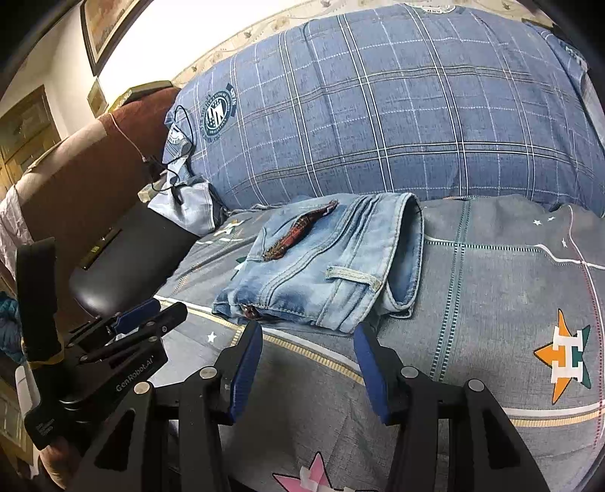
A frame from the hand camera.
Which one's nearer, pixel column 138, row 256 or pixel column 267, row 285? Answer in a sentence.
Between pixel column 138, row 256 and pixel column 267, row 285, the one closer to the camera is pixel column 267, row 285.
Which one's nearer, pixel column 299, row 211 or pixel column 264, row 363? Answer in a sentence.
Between pixel column 299, row 211 and pixel column 264, row 363, the one closer to the camera is pixel column 264, row 363.
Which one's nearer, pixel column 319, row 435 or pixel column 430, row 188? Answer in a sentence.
Between pixel column 319, row 435 and pixel column 430, row 188, the one closer to the camera is pixel column 319, row 435.
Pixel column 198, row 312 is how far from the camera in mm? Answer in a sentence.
Looking through the camera, pixel column 198, row 312 is about 351 mm away.
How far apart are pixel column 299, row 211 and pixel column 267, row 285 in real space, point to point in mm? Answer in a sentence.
Between pixel column 299, row 211 and pixel column 267, row 285, the distance is 132 mm.
